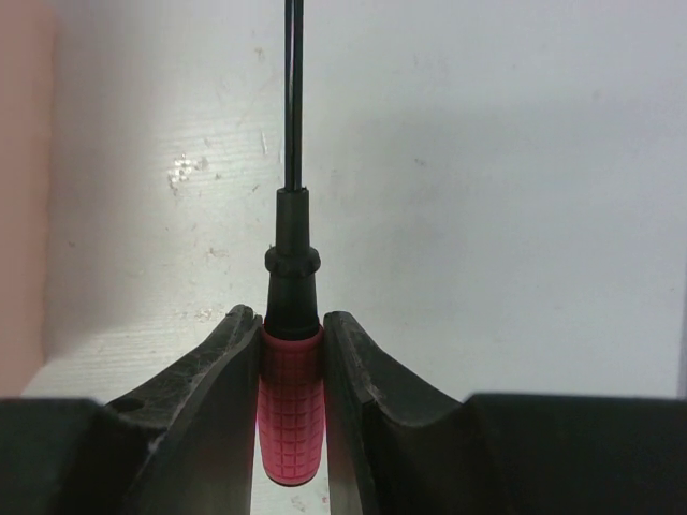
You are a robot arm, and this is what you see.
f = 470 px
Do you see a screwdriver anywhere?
Yes.
